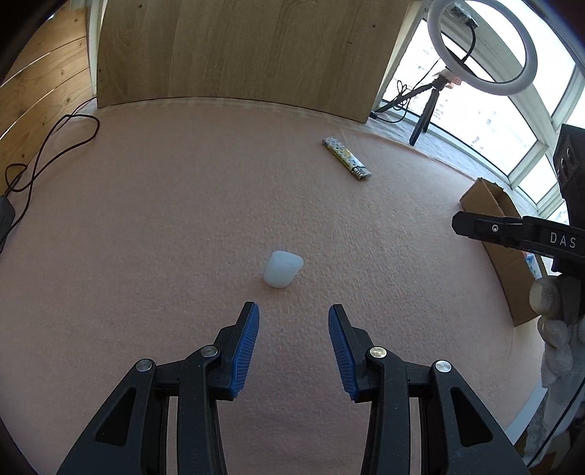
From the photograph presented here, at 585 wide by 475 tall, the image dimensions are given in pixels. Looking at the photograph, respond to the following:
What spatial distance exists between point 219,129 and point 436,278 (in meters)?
0.322

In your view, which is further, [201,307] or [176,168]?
[176,168]

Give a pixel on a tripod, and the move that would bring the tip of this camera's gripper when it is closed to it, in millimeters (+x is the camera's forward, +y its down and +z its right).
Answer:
(434,98), offset (208, -365, 308)

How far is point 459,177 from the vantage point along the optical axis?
397 mm

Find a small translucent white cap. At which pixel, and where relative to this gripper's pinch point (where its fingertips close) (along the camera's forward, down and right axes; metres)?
(282, 269), offset (0.018, -0.021, -0.007)

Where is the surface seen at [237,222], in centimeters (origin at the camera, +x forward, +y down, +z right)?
(18.8, -2.3, -4.8)

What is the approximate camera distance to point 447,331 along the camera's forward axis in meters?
0.180

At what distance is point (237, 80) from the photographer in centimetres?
29.6

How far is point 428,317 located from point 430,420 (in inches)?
6.36

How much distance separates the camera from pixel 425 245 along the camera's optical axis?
0.234m

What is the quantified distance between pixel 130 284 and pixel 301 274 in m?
0.136

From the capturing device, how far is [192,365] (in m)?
0.069

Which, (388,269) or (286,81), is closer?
(388,269)

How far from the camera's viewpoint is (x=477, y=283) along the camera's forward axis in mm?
230

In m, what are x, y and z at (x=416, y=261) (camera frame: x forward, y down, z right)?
(0.217, 0.013, 0.132)

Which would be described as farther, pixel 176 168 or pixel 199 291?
pixel 176 168

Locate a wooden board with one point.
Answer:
[238,51]

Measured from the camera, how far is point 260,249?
18.0cm

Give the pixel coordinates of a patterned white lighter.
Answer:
[346, 158]

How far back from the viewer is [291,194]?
0.722ft

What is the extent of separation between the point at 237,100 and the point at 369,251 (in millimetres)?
329
